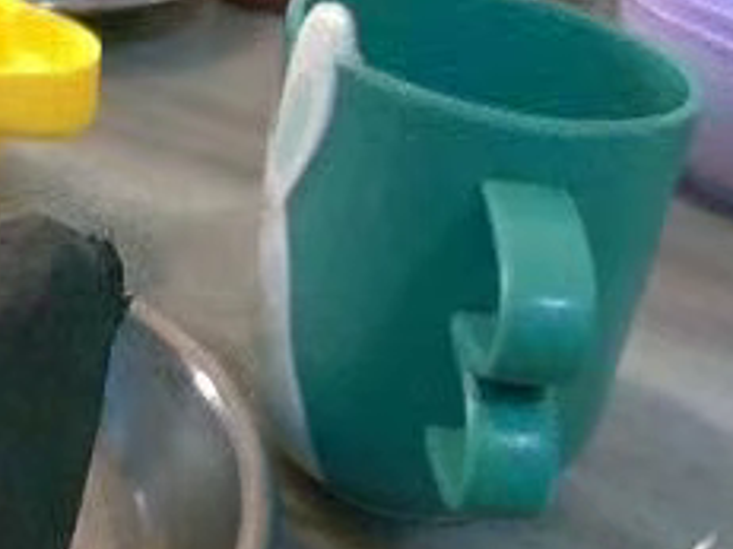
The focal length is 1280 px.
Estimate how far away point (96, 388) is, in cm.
9.5
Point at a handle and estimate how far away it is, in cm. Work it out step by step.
Pixel: (496, 464)
Edge pixels: (481, 511), (556, 189)
Size in pixels = √((556 - 481)² + (511 - 189)²) = 331 px
Real size ≈ 5.1 cm
Depth = focal length × real size / size in pixels = 1280 × 5.1 / 331 = 19.7 cm
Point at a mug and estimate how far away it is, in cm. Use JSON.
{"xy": [474, 150], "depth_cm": 20.0}
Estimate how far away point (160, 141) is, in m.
0.381
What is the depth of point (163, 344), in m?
0.228
